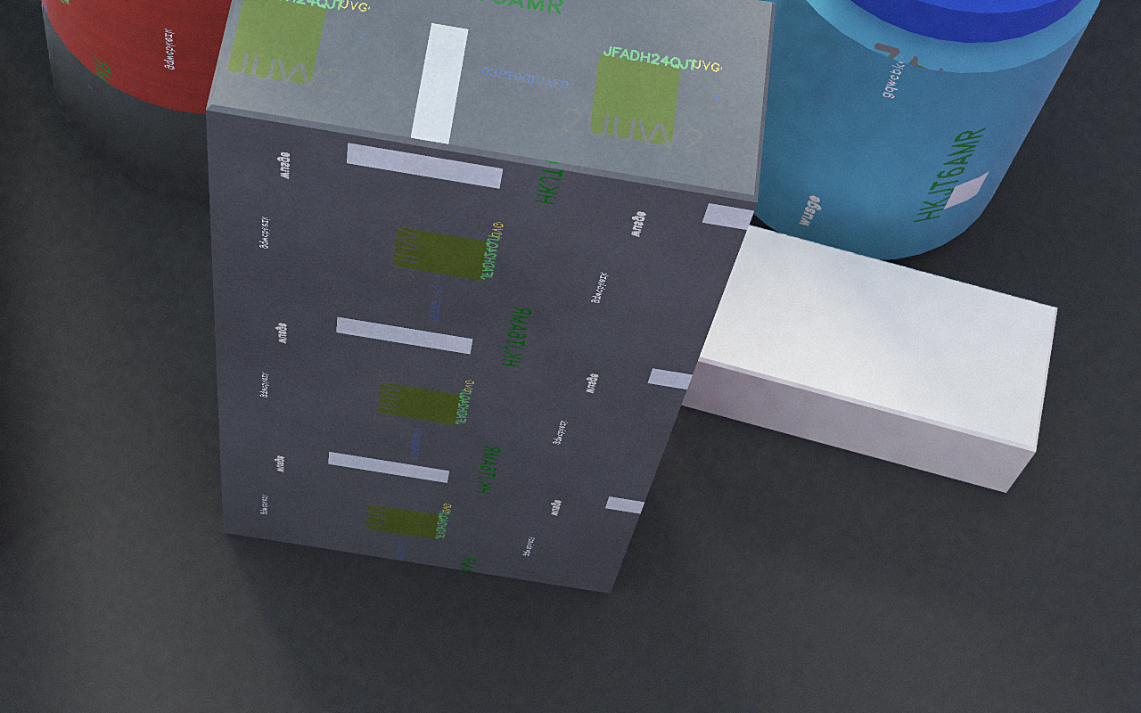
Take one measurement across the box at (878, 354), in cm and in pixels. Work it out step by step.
Real span ≈ 4.7 cm
Opposite edges: (852, 450), (902, 267)
Apparent span = √((902 - 852)² + (450 - 267)²) = 190 px
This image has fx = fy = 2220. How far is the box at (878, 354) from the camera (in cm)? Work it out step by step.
Depth = focal length · real span / apparent span = 2220 · 4.7 / 190 = 54.9 cm
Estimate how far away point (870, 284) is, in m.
0.543
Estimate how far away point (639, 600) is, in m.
0.526
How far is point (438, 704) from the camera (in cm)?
50.8
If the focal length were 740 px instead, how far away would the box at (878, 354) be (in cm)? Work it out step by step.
Depth = focal length · real span / apparent span = 740 · 4.7 / 190 = 18.3 cm
